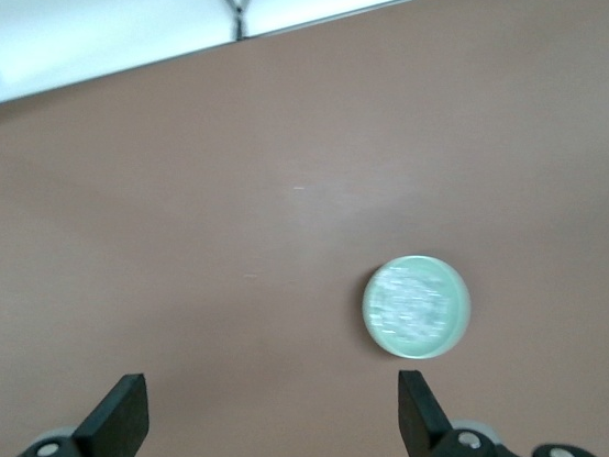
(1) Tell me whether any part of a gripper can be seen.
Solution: Yes, two black gripper fingers are visible.
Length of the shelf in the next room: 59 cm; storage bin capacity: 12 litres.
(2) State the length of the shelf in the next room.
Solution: 59 cm
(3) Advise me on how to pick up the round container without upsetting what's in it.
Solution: Grip it gently by the rim or sides and keep it level as you lift.
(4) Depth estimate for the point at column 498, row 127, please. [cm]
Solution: Roughly 63.8 centimetres from the viewpoint.
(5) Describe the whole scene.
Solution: A small, round, pale green container with whitish, shiny contents sits on a plain brown surface. Two black gripper fingers reach in from the bottom edge, and a bright white area runs across the top left corner.
